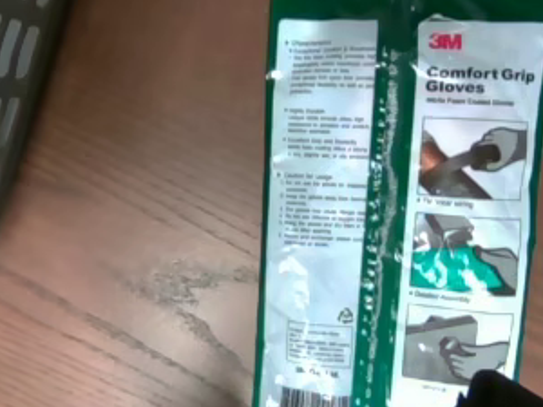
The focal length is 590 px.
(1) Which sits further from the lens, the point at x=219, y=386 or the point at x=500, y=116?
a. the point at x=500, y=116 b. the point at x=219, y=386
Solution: b
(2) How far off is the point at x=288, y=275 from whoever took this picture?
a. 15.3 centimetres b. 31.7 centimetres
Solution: b
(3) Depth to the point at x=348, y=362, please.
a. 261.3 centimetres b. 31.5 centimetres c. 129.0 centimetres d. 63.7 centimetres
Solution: b
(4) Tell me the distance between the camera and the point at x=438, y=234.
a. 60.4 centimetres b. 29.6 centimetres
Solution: b
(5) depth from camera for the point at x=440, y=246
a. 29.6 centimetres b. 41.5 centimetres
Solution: a
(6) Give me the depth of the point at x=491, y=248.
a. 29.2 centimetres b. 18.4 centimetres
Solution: a
